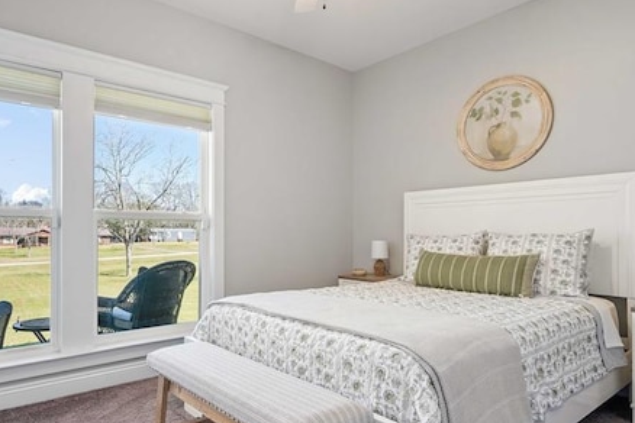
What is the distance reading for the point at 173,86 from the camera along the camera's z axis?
3.21 m

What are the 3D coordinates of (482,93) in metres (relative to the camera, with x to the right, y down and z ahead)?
(1.36, -0.98, 3.66)

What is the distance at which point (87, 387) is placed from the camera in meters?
2.68

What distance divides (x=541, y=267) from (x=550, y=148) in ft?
3.28

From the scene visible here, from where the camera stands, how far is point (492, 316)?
2034 mm

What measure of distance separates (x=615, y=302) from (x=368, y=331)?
2232 millimetres

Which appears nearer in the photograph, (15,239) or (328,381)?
(328,381)

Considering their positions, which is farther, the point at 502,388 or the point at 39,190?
the point at 39,190

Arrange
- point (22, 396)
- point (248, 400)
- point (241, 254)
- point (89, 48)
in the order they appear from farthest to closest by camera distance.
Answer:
point (241, 254), point (89, 48), point (22, 396), point (248, 400)

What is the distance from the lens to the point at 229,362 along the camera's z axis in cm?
182

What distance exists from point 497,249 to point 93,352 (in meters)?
2.93

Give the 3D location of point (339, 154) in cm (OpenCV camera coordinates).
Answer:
(22, -61, 455)

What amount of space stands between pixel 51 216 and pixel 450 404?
8.57ft

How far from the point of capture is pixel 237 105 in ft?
12.0

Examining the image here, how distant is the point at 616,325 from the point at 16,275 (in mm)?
3780

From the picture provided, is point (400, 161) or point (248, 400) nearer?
point (248, 400)

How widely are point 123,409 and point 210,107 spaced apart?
7.69 ft

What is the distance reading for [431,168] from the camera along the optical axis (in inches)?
157

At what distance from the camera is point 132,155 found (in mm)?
3100

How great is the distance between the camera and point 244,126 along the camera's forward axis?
12.1 feet

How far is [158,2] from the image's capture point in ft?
10.5

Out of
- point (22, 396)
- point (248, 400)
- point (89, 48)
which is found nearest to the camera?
point (248, 400)

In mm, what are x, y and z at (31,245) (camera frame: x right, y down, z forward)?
(-1875, 224, 2577)
